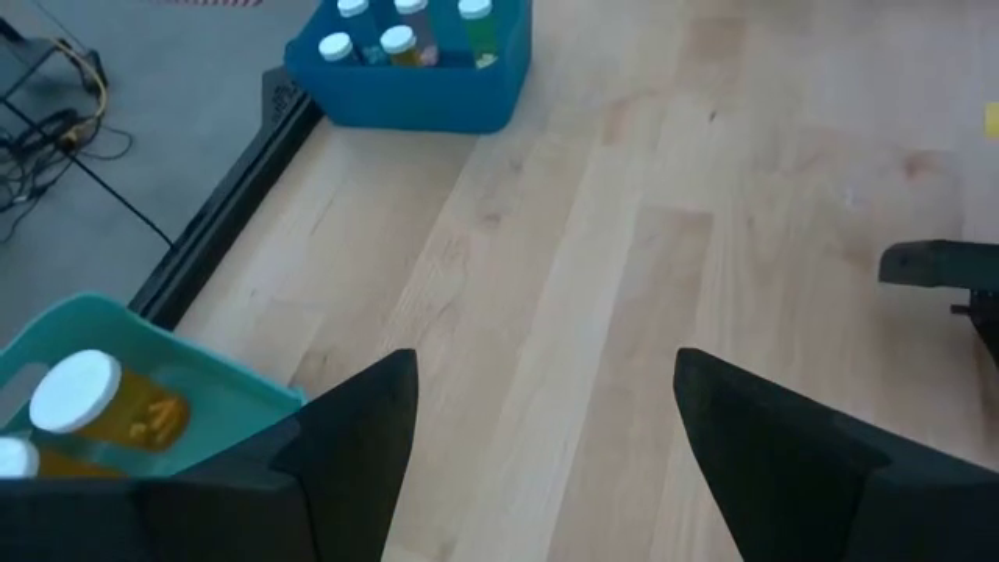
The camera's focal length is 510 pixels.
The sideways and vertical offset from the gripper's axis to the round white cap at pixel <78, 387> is 0.238m to the left and 0.087m down.
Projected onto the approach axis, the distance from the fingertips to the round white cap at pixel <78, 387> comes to 0.135m.
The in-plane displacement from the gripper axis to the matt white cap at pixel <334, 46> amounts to 0.147m to the left and 0.098m up.
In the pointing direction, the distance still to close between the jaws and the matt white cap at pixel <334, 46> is 0.346m.
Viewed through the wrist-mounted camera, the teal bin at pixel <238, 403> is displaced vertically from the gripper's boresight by 0.125m down.
